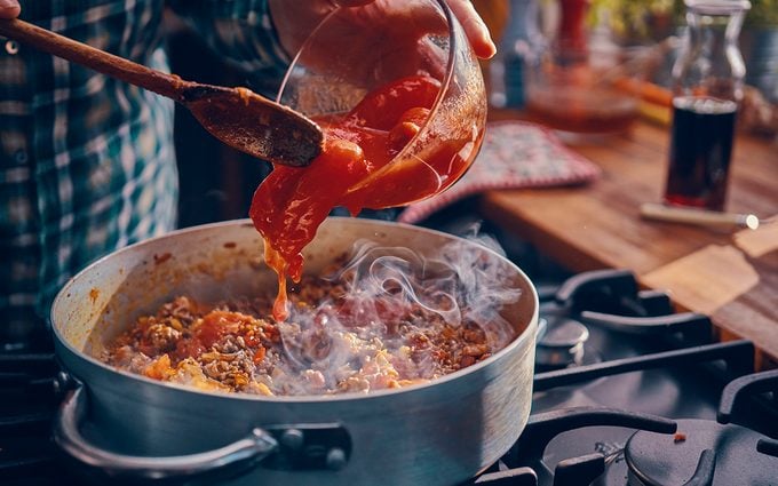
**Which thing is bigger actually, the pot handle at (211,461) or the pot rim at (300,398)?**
The pot rim

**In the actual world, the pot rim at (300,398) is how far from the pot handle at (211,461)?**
Approximately 6 cm

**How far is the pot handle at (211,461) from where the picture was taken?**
Approximately 67 cm

